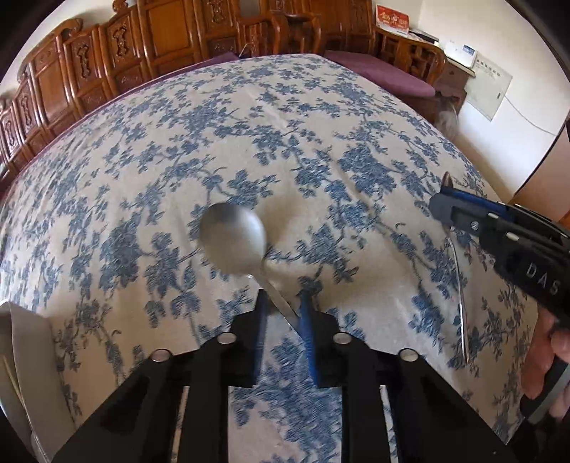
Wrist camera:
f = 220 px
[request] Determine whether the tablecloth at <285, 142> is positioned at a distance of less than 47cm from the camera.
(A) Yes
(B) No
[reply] (A) Yes
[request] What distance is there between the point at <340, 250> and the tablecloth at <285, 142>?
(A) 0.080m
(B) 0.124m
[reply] (B) 0.124m
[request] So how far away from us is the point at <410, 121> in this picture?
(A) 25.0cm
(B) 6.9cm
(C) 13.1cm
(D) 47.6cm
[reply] (A) 25.0cm
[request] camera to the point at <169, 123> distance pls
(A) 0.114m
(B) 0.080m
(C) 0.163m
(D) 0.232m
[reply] (D) 0.232m
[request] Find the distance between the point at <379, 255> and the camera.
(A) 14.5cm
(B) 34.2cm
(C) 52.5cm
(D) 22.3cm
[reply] (A) 14.5cm
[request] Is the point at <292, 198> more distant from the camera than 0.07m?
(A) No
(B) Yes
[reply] (B) Yes
